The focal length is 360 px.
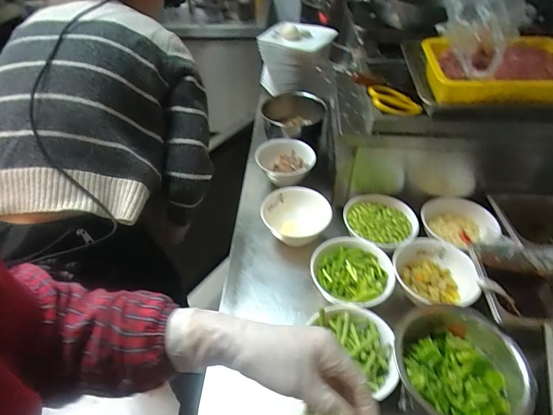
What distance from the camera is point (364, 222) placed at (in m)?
0.717

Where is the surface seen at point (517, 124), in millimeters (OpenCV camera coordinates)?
(445, -153, 662)

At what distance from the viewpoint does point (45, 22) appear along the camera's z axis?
26.30 inches

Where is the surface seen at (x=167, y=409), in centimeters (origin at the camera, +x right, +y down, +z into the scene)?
(-40.0, 74.4, 132.1)

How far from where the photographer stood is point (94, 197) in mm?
589

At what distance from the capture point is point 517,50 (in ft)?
2.148

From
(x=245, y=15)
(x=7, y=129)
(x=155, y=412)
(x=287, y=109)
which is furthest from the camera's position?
(x=245, y=15)

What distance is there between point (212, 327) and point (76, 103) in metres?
0.481

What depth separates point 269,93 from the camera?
1254 millimetres

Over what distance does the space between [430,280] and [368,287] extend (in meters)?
0.126

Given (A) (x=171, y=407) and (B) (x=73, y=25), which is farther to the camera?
(A) (x=171, y=407)

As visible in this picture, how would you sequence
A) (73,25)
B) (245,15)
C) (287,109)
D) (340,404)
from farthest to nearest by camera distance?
(245,15), (287,109), (73,25), (340,404)

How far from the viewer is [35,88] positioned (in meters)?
0.585

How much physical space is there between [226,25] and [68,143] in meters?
1.560

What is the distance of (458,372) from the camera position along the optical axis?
1.775ft

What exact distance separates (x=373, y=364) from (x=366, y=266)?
17.9 cm

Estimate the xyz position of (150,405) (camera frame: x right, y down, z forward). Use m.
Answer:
(-0.465, 0.729, 1.323)

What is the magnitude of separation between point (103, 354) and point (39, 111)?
0.447 metres

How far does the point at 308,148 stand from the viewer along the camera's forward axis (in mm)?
925

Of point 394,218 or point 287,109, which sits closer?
point 394,218

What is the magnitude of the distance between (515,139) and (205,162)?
23.92 inches

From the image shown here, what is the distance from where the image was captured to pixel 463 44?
0.657 metres

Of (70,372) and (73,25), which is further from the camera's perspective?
(73,25)
